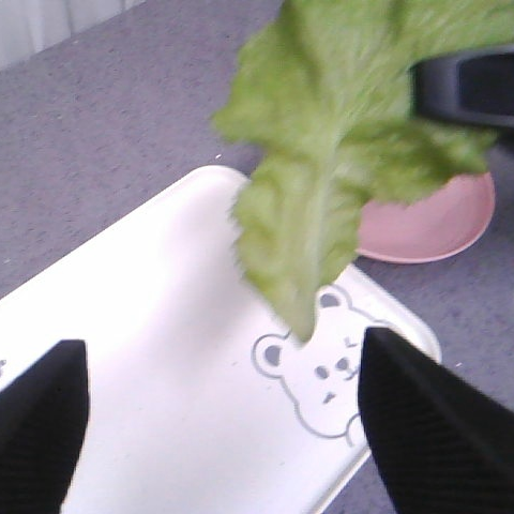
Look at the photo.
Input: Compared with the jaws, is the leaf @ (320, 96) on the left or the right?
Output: right
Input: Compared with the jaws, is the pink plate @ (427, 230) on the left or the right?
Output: right
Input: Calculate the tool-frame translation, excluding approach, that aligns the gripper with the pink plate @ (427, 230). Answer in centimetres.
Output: right by 19.6cm, down by 10.5cm
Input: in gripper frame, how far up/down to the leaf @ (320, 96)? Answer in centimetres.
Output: up by 4.6cm
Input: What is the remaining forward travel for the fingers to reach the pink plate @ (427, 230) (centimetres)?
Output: 35.1cm
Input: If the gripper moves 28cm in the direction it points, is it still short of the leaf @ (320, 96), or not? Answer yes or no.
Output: no
